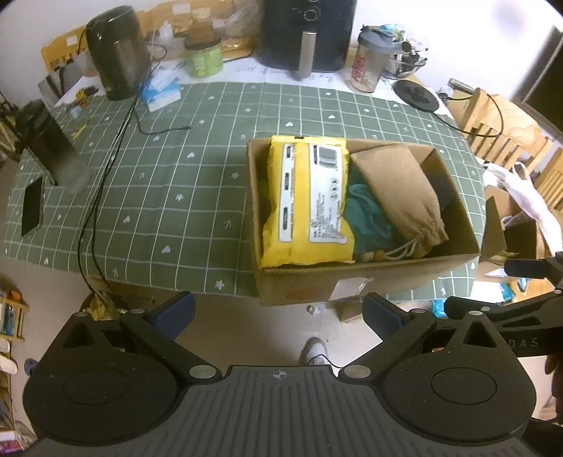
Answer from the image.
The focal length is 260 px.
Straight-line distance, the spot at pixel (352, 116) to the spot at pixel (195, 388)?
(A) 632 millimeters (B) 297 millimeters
A

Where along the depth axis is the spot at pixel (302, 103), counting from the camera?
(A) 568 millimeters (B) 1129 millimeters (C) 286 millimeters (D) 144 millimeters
A

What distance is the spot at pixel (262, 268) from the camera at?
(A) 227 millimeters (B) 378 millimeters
A

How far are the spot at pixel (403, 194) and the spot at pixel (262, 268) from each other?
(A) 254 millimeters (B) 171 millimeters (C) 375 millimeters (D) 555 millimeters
B

